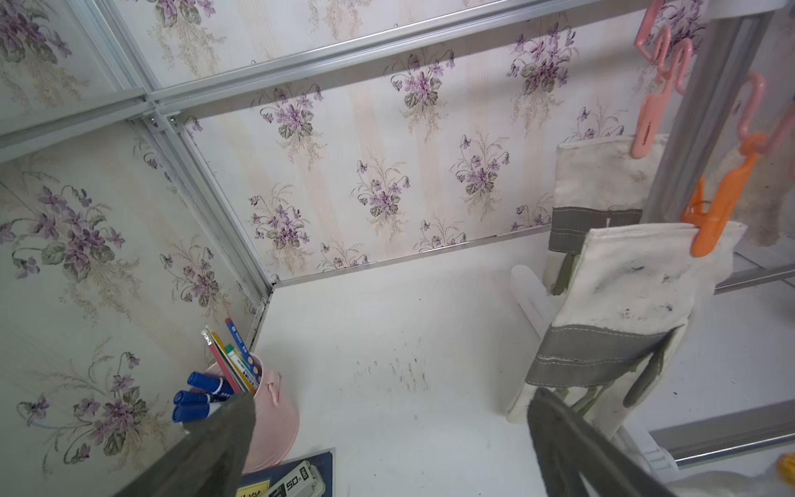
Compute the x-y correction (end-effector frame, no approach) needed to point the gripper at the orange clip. Move 22 centimetres to the right and 2 centimetres up.
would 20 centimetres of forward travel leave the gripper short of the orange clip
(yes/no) no
